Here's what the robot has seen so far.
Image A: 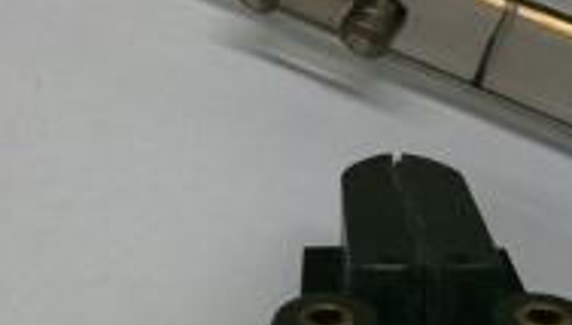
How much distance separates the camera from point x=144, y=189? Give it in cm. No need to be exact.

Approximately 13cm.

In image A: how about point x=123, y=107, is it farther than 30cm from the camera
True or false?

False.

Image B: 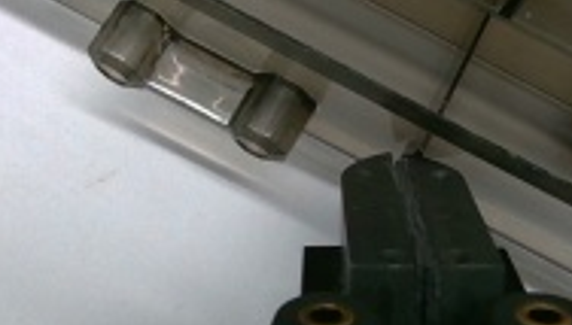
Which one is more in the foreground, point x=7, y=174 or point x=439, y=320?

Point x=439, y=320.

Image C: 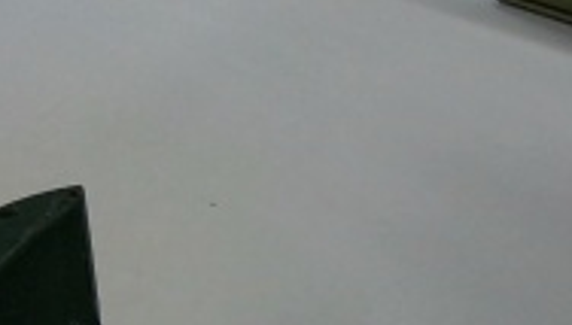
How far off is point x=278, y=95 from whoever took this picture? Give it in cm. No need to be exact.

Approximately 22cm.

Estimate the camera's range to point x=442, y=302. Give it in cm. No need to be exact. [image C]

Approximately 15cm.

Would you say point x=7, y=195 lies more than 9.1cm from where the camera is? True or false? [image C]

True.

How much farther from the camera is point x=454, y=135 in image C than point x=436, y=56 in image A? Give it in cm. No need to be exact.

5cm.

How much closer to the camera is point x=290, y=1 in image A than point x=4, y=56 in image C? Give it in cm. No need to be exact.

12cm.

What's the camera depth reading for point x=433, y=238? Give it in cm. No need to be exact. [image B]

Approximately 8cm.

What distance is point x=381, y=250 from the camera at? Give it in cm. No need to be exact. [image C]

Approximately 17cm.

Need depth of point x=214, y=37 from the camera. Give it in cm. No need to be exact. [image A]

Approximately 15cm.

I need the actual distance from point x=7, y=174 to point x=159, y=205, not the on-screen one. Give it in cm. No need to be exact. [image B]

Approximately 3cm.

